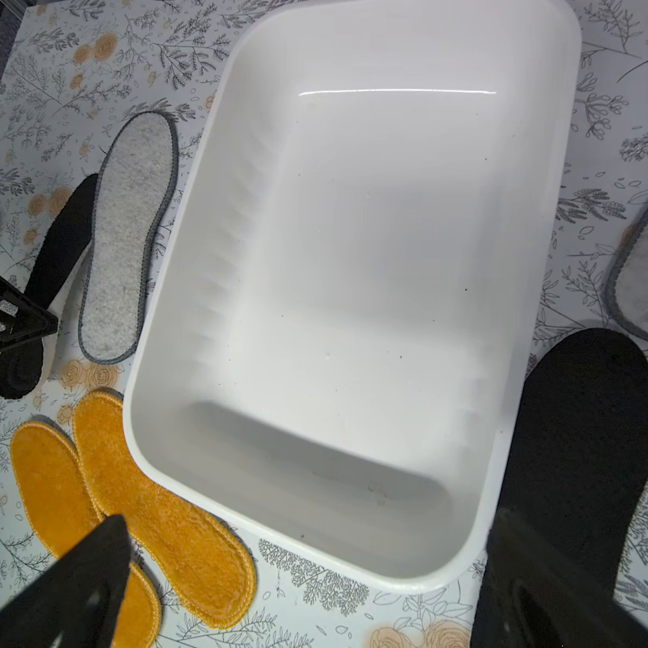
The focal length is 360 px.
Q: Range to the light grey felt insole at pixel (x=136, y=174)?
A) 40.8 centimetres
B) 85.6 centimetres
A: A)
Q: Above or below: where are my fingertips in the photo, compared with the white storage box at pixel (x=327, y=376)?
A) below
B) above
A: A)
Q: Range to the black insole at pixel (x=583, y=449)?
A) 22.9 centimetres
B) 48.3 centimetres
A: A)
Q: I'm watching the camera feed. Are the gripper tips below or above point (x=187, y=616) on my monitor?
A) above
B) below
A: A)
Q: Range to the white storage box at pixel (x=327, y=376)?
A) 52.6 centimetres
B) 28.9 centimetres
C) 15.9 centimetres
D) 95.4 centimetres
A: B)
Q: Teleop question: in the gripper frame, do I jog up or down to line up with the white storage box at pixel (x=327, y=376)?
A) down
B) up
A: A)
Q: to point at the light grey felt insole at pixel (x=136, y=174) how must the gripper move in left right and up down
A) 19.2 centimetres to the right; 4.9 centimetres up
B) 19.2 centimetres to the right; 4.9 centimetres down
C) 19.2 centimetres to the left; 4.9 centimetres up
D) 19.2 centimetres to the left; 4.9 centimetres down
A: C)
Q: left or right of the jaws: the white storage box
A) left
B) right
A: B)
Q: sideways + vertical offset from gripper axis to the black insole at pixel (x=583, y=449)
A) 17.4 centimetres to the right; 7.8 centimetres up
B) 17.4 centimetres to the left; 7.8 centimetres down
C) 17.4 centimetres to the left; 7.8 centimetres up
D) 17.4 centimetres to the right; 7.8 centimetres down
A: D)
